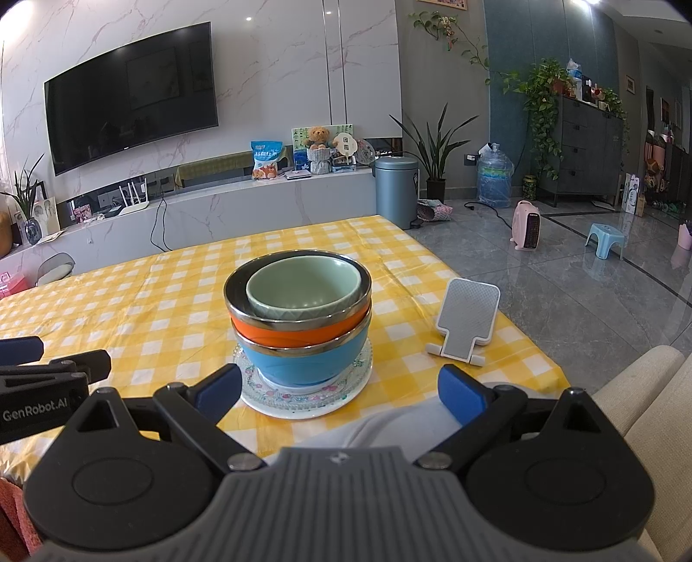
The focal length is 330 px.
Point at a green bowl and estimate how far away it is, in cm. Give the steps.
Pixel: (299, 287)
Edges: (246, 293), (360, 281)
Apparent size = sqrt((360 - 246)**2 + (293 - 281)**2) = 115 px
Actual size ~ 9.2 cm
Distance from the camera = focal length * actual size / apparent size = 330 * 9.2 / 115 = 26.4 cm
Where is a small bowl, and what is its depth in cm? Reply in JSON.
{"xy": [313, 363], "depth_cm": 23.8}
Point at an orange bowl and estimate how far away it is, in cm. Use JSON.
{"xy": [270, 338], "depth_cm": 22.4}
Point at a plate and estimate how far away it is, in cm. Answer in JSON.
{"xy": [272, 400], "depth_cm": 26.9}
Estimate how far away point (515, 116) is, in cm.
195.2
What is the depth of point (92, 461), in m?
0.045
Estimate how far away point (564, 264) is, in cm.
128.2
